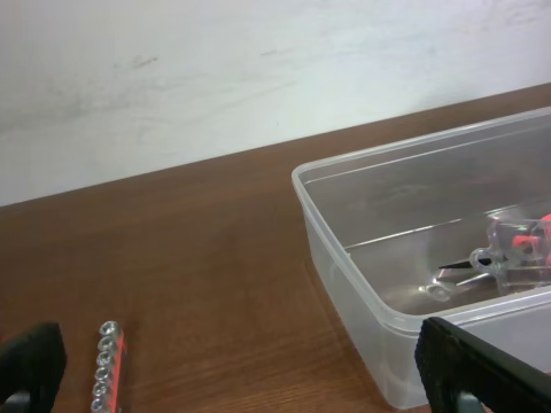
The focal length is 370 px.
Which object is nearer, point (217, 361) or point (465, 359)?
point (465, 359)

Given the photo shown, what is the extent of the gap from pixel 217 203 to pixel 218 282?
0.153 metres

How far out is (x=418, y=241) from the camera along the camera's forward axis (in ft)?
1.240

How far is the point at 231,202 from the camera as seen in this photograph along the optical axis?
491 millimetres

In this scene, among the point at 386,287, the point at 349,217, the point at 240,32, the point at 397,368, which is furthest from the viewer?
the point at 240,32

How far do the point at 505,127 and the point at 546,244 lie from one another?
0.108 meters

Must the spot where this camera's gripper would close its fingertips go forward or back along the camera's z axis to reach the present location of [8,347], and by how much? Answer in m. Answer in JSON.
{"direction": "back", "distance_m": 0.024}

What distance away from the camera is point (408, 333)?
0.194m

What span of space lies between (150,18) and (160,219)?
282mm

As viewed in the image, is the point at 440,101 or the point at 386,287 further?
the point at 440,101

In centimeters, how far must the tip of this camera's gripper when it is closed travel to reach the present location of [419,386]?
18.1

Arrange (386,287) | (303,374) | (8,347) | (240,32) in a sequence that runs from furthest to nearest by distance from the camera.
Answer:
(240,32)
(386,287)
(303,374)
(8,347)

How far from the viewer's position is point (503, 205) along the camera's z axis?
399 millimetres

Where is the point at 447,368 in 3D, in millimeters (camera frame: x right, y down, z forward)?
(38, 36, 85)

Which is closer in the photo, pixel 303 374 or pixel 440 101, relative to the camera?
pixel 303 374

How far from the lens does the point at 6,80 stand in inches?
19.33

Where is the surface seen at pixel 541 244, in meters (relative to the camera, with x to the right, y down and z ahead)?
(0.222, 0.032, 0.330)

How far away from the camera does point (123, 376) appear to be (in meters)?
0.282

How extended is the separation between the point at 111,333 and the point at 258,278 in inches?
5.51

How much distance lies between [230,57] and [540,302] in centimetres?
49.2

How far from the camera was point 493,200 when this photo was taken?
0.393 metres

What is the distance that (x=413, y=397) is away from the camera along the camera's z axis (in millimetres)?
237

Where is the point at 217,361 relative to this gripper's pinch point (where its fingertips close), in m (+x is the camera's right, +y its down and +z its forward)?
(-0.036, 0.087, 0.192)

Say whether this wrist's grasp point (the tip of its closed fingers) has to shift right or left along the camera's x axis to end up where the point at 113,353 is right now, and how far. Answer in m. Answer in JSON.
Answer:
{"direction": "left", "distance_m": 0.118}

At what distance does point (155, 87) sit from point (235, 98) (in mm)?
124

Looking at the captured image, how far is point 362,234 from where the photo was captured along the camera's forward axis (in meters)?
0.375

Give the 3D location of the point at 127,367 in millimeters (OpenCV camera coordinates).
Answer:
(-119, 130, 289)
